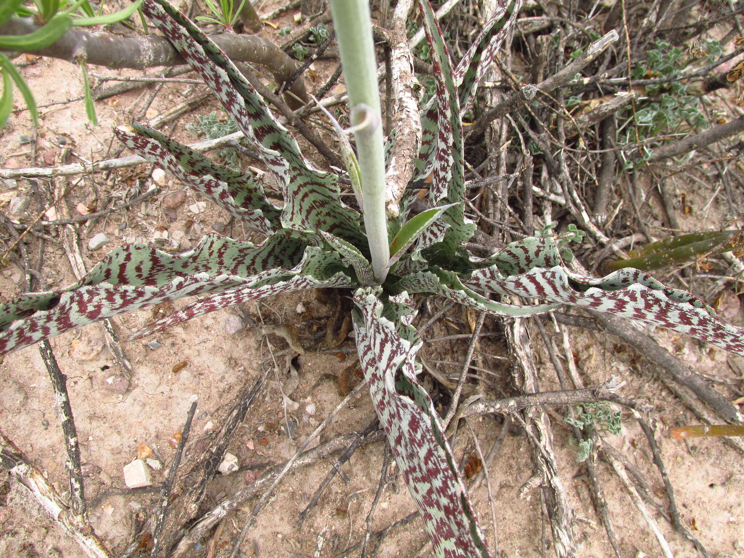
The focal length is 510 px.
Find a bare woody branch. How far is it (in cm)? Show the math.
Location: (542, 85)
Endpoints: (465, 137), (617, 36)
Apparent span = sqrt((617 - 465)^2 + (137 - 36)^2) = 182 px
Physical span ≈ 12.8 cm
Depth = focal length * physical span / apparent span = 510 * 12.8 / 182 = 35.9 cm
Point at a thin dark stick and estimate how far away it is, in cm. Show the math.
Location: (65, 428)
Endpoints: (48, 341), (83, 518)
Apparent span = sqrt((83 - 48)^2 + (518 - 341)^2) = 180 px
Physical span ≈ 12.2 cm
Depth = focal length * physical span / apparent span = 510 * 12.2 / 180 = 34.6 cm
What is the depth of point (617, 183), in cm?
45.2
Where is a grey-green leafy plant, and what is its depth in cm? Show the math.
Location: (663, 98)
Endpoints: (646, 155), (670, 44)
Apparent span = sqrt((670 - 646)^2 + (155 - 44)^2) = 114 px
Physical span ≈ 9.9 cm
Depth = focal length * physical span / apparent span = 510 * 9.9 / 114 = 44.3 cm
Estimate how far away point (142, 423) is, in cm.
36.5
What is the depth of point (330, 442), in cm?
35.5
